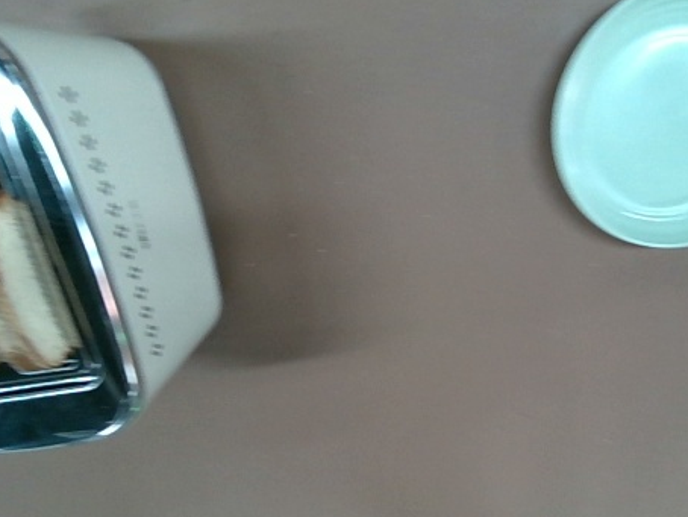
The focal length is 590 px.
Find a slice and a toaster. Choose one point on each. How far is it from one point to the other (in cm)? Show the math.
Slice: pixel (17, 297), depth: about 30.7 cm
Toaster: pixel (53, 120), depth: about 30.9 cm
Gap in the image plane: about 9.6 cm
Depth gap = 30.9 - 30.7 = 0.2 cm
Total distance = sqrt(gap in the image plane^2 + depth gap^2) = sqrt(9.6^2 + 0.2^2) = 9.6 cm
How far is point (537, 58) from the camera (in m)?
0.450
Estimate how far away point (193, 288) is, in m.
0.448
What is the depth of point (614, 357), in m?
0.541
